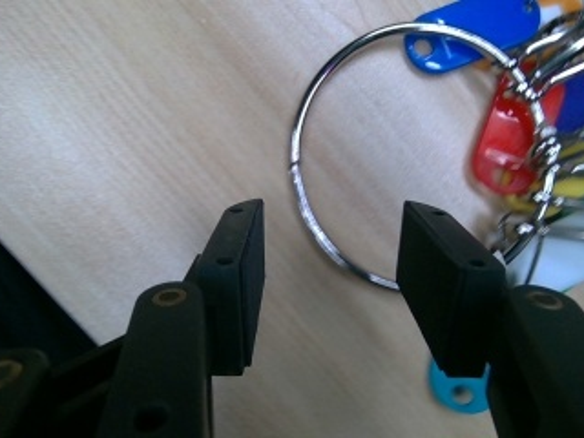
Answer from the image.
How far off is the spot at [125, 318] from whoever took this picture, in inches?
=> 5.0 in
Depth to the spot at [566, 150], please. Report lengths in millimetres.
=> 124 mm
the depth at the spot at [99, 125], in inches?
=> 5.0 in
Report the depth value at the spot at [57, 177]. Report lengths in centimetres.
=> 12.6 cm
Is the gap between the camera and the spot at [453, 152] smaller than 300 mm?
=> Yes
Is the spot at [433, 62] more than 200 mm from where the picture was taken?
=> No
